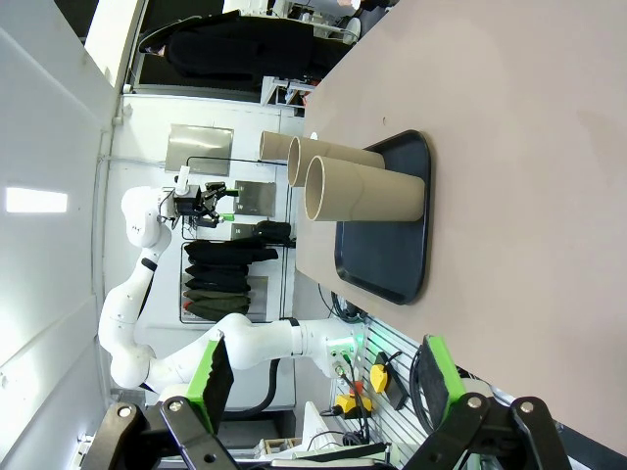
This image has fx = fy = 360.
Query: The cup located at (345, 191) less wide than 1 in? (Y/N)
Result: N
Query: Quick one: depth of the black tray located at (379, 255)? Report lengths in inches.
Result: around 24.2 in
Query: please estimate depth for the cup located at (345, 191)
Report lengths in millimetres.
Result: around 432 mm
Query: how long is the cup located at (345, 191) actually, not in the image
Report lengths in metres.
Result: around 0.170 m
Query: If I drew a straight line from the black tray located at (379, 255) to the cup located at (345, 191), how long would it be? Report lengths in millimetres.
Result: around 215 mm
